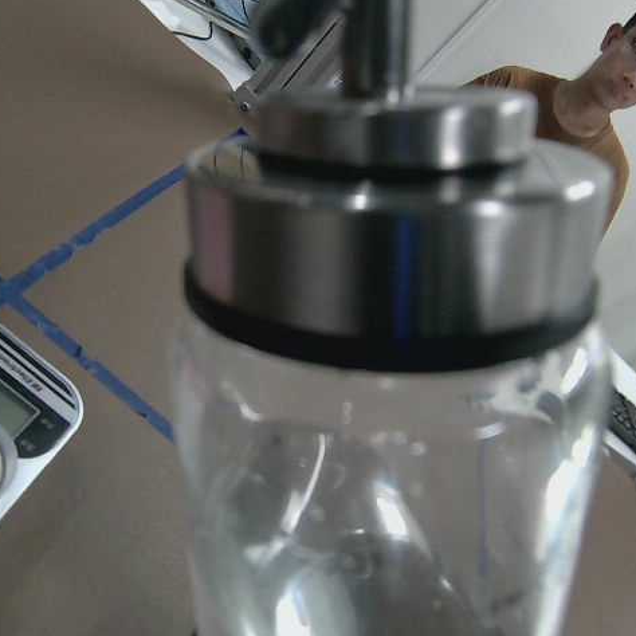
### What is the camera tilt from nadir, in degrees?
About 58°

